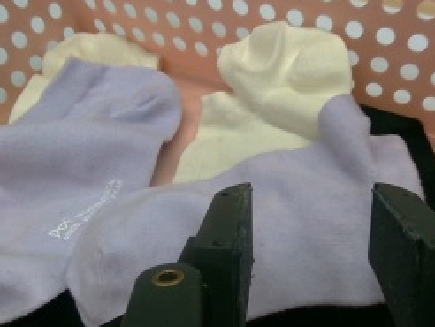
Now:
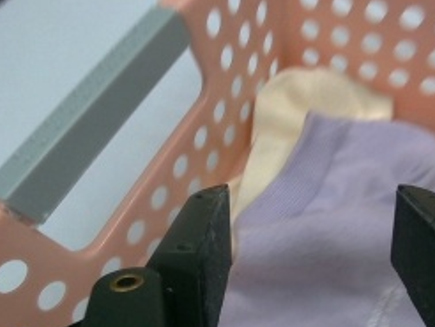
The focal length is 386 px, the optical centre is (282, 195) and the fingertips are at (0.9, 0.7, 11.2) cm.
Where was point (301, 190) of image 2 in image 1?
[51, 110]
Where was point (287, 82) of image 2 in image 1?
[76, 42]
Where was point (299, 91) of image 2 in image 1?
[85, 48]
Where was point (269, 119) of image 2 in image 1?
[53, 67]
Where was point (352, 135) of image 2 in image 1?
[108, 76]
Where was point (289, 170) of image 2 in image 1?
[44, 97]
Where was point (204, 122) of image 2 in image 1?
out of view
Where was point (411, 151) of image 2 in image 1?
[146, 85]
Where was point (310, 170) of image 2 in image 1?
[63, 98]
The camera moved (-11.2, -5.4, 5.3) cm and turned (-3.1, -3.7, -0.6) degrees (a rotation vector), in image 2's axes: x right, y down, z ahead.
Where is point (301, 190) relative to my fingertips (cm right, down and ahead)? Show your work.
In image 1: (51, 110)
Lens distortion: small
Corrected for the turn = (51, 110) rotated by (3.1, 3.7, 0.6) degrees = (82, 89)
Shift in x = 82 - 301 = -219 px
Pixels from centre = 82 - 282 = -200 px
Depth = (focal length * move right - pixels from centre * move ahead) / shift = (386 * (-11.2) - (-200) * 5.3) / (-219) = (-4323.2 - (-1060)) / (-219) = -3263.2 / (-219) = 14.9 cm
Right of the camera = (x - centre x) * depth / focal length = (301 - 282) * 14.9 / 386 = 0.7 cm
Down from the camera = (y - centre y) * depth / focal length = (190 - 195) * 14.9 / 386 = -0.2 cm
From the fingertips = (right, down, depth) - fingertips = (0.7, -0.2, 14.9) - (0.9, 0.7, 11.2) = (-0.2, -0.9, 3.7) cm
Would the fingertips close on that exact spot? no
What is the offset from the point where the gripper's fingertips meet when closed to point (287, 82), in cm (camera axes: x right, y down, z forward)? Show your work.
In image 1: (76, 42)
Lens distortion: small
Corrected for the turn = (76, 42) rotated by (3.1, 3.7, 0.6) degrees = (104, 21)
Shift in x = 104 - 287 = -183 px
Pixels from centre = 104 - 282 = -178 px
Depth = (focal length * move right - pixels from centre * move ahead) / shift = (386 * (-11.2) - (-178) * 5.3) / (-183) = (-4323.2 - (-943.4)) / (-183) = -3379.8 / (-183) = 18.5 cm
Right of the camera = (x - centre x) * depth / focal length = (287 - 282) * 18.5 / 386 = 0.2 cm
Down from the camera = (y - centre y) * depth / focal length = (82 - 195) * 18.5 / 386 = -5.4 cm
From the fingertips = (right, down, depth) - fingertips = (0.2, -5.4, 18.5) - (0.9, 0.7, 11.2) = (-0.7, -6.1, 7.3) cm
Would the fingertips close on that exact spot? no
